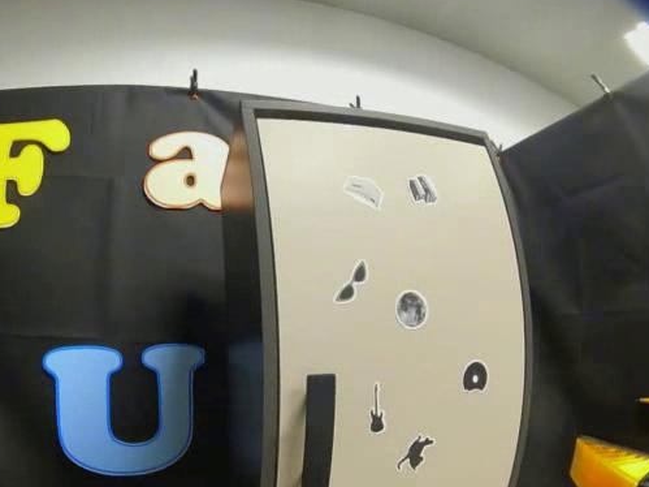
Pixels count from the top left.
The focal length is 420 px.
What's the distance from my viewpoint to pixel [128, 89] in mm?

About 915 millimetres

I'm wondering how far pixel [384, 349] is from pixel [128, 89]. Give it in mm.

About 913 millimetres

Estimate depth: pixel [164, 216]. Give it in mm.

About 834 millimetres

Work out whether pixel [384, 349] or pixel [285, 452] is the more distant one.

Pixel [384, 349]

